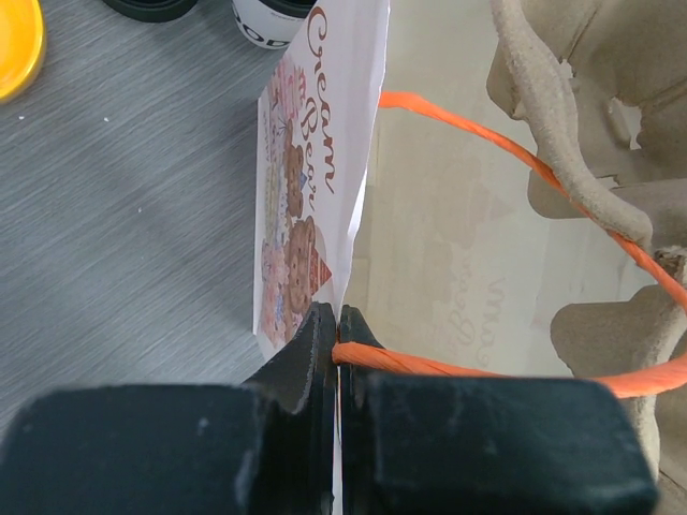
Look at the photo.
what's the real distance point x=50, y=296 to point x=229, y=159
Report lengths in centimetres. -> 17.8
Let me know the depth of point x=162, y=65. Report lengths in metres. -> 0.333
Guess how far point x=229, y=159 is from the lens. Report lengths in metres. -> 0.359
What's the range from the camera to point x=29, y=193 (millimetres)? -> 315
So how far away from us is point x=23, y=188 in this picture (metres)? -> 0.313
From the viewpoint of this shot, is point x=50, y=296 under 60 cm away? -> Yep
